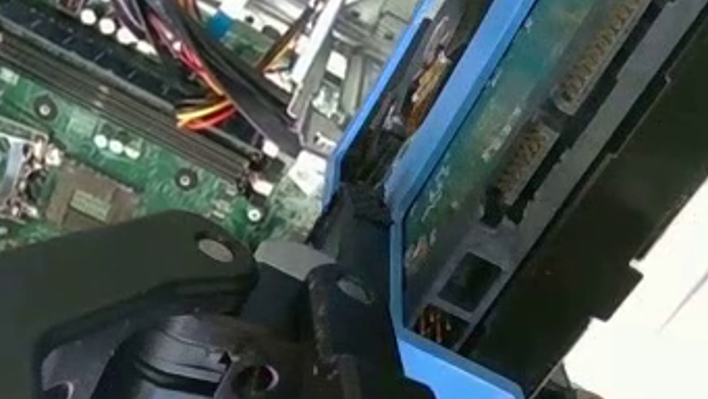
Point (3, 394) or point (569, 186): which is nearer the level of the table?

Point (569, 186).

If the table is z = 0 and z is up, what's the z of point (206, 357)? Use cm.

~31.9 centimetres.

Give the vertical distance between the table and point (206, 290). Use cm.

~31.8 centimetres.

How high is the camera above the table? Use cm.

~40.9 centimetres.

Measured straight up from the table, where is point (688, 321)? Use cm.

~0.0 centimetres.

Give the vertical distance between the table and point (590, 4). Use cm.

~29.4 centimetres.

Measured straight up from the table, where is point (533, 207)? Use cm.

~29.9 centimetres.

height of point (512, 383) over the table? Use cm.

~30.6 centimetres.

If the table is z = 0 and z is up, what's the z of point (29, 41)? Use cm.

~3.4 centimetres.

